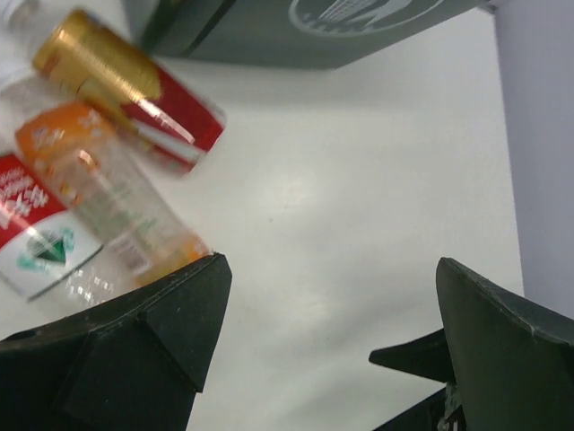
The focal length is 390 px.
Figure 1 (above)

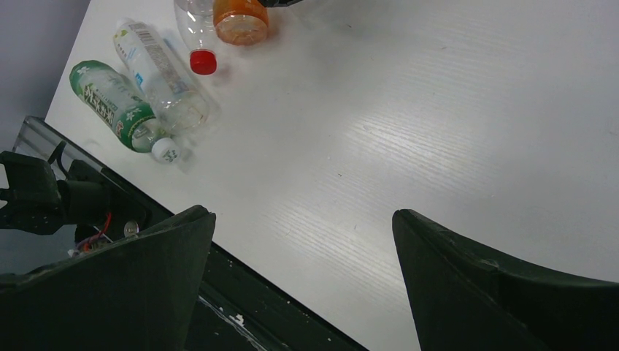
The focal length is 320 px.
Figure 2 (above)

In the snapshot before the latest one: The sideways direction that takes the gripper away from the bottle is right.
